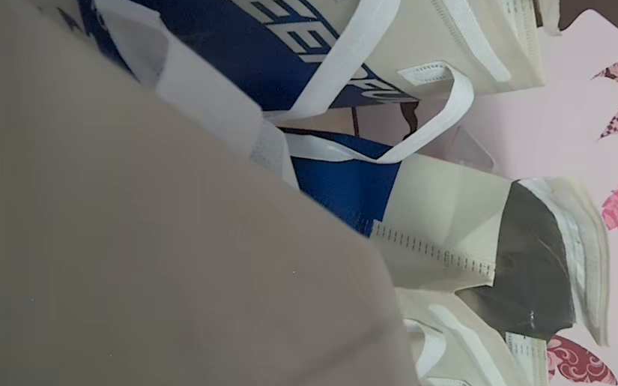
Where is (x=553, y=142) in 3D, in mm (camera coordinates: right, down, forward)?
(263, -51, 499)

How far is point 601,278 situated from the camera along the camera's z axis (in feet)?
1.012

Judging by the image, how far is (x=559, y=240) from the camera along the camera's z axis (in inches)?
11.69

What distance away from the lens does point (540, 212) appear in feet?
0.912

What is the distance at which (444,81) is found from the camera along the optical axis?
0.266 meters

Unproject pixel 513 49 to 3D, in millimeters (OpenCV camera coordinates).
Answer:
(105, -69, 239)

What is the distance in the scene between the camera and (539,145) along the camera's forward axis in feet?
1.670

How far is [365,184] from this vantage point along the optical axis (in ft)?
1.087

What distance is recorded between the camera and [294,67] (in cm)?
26.8

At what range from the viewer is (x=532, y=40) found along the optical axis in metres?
0.257

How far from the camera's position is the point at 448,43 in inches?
9.18
